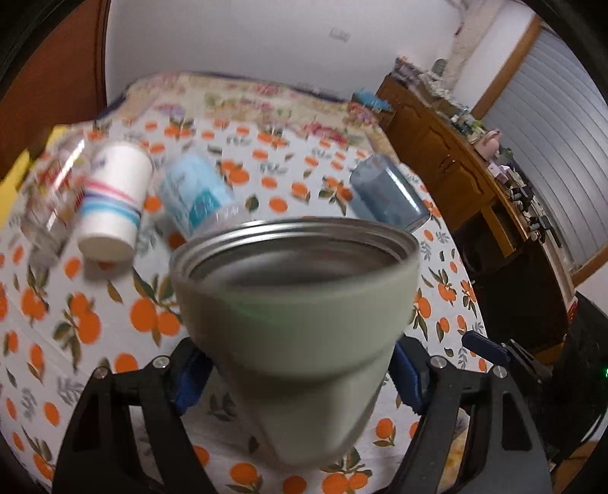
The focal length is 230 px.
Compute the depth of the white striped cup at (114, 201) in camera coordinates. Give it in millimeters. I'd say 125 millimeters.
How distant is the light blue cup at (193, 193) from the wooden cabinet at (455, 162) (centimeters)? About 155.1 centimeters.
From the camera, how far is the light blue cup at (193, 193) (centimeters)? It's 15.2 centimeters away.
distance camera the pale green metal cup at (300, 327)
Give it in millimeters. The camera is 54 millimeters from the pale green metal cup at (300, 327).
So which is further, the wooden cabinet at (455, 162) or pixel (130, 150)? I'd go with the wooden cabinet at (455, 162).
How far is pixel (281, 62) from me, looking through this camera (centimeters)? I'd estimate 147.9 centimeters.
